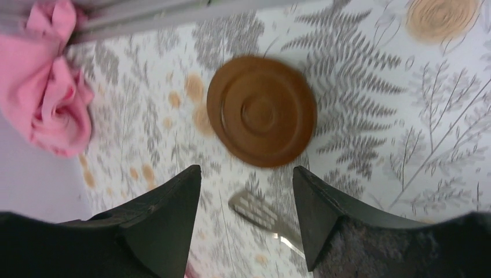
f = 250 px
From fingertips to the metal spatula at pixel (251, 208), what's the distance? Answer in centimetres. Tell me briefly. Approximately 17.0 cm.
